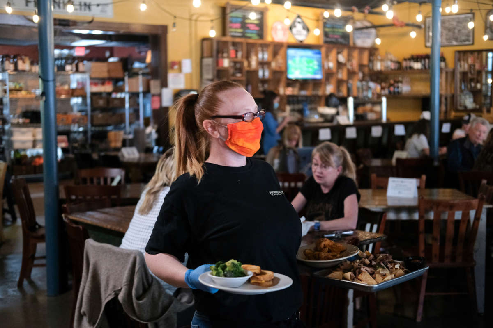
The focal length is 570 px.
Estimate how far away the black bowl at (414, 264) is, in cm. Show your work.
Endpoints: (404, 263), (425, 263)
Actual span ≈ 8.1 cm
Apparent span = 425 - 404 = 21 px
Depth = focal length × actual span / apparent span = 570 × 8.1 / 21 = 219.9 cm
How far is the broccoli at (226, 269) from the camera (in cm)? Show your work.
Endpoints: (210, 269), (244, 269)
Actual span ≈ 9.1 cm
Apparent span = 244 - 210 = 34 px
Depth = focal length × actual span / apparent span = 570 × 9.1 / 34 = 152.6 cm
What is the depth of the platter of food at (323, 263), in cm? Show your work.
Endpoints: (298, 248), (357, 254)
Actual span ≈ 23.4 cm
Apparent span = √((357 - 298)² + (254 - 248)²) = 59 px
Depth = focal length × actual span / apparent span = 570 × 23.4 / 59 = 226.1 cm
